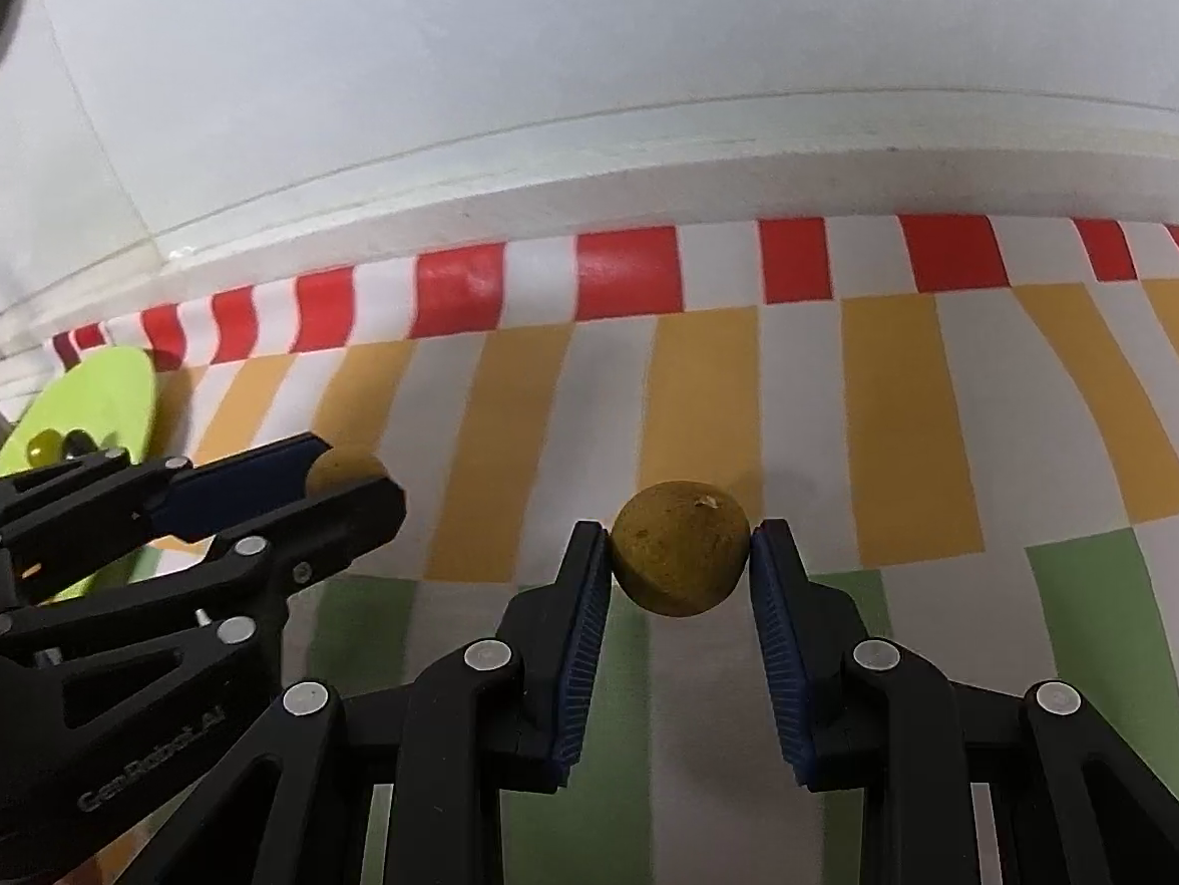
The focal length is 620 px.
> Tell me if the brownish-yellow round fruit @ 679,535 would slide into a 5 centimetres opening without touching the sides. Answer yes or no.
Yes
